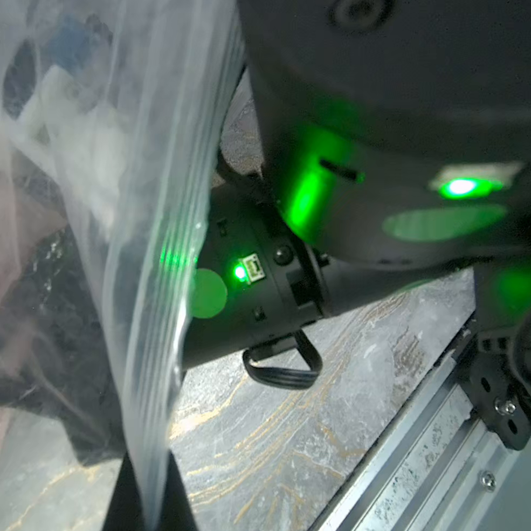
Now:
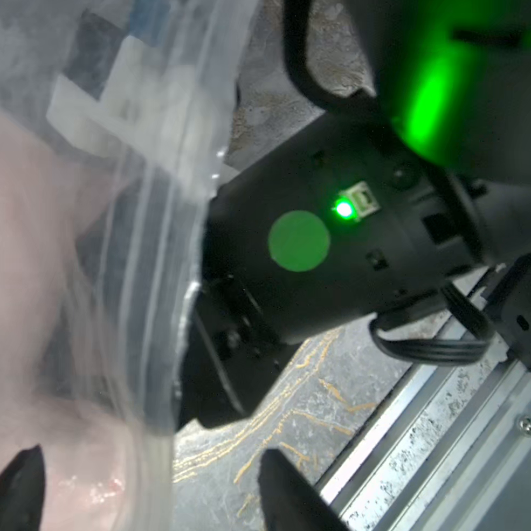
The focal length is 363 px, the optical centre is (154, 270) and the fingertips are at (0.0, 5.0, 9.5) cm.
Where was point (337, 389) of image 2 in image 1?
[332, 433]
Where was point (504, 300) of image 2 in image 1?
[471, 362]
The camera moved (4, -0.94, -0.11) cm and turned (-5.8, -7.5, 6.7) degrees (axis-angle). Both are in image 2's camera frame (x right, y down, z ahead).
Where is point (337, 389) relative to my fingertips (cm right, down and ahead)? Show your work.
Same point in image 1: (332, 433)
Lens distortion: small
Corrected for the turn = (332, 433) rotated by (5.8, 7.5, -6.7) degrees = (404, 376)
Parallax in x = 404 - 337 = 67 px
Pixels from centre = 404 - 154 = 250 px
Depth = (focal length * move right - pixels from centre * move ahead) / parallax = (363 * 4 - 250 * (-0.11)) / 67 = (1452 - (-27.5)) / 67 = 1479.5 / 67 = 22.1 cm
Right of the camera ≈ 11.2 cm
Down from the camera ≈ 6.8 cm
From the fingertips = (right, down, depth) - fingertips = (11.2, 6.8, 22.1) - (0.0, 5.0, 9.5) = (11.2, 1.8, 12.6) cm
Is that point where the fingertips would close? no
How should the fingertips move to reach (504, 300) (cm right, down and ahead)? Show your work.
Same point in image 1: (471, 362)
Lens distortion: small
Corrected for the turn = (471, 362) rotated by (5.8, 7.5, -6.7) degrees = (567, 289)
Parallax in x = 567 - 504 = 63 px
Pixels from centre = 567 - 154 = 413 px
Depth = (focal length * move right - pixels from centre * move ahead) / parallax = (363 * 4 - 413 * (-0.11)) / 63 = (1452 - (-45.43)) / 63 = 1497.43 / 63 = 23.8 cm
Right of the camera ≈ 23.1 cm
Down from the camera ≈ 1.9 cm
From the fingertips = (right, down, depth) - fingertips = (23.1, 1.9, 23.8) - (0.0, 5.0, 9.5) = (23.1, -3.1, 14.3) cm
Is that point where the fingertips would close? no
